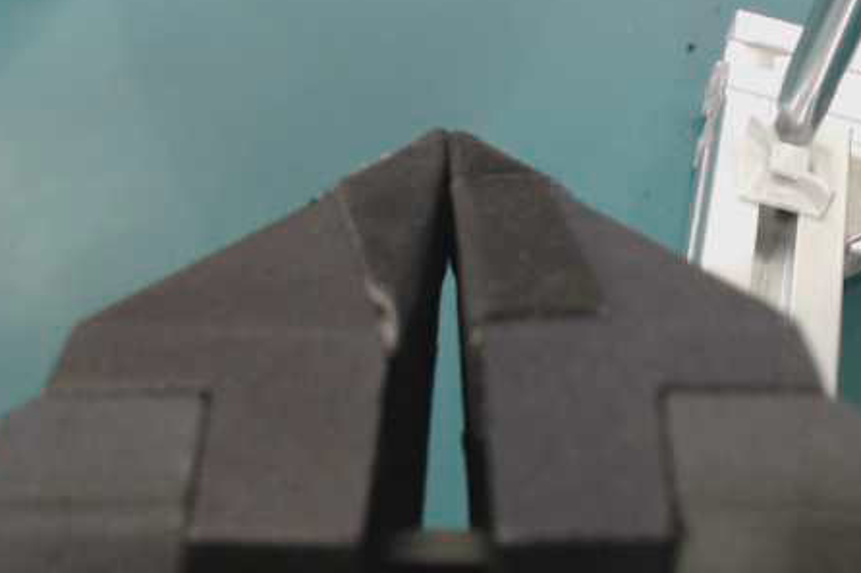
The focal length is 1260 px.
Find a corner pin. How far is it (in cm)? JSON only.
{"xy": [833, 43], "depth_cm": 25.6}
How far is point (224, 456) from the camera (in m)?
0.073
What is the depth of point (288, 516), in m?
0.069
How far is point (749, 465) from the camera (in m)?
0.073
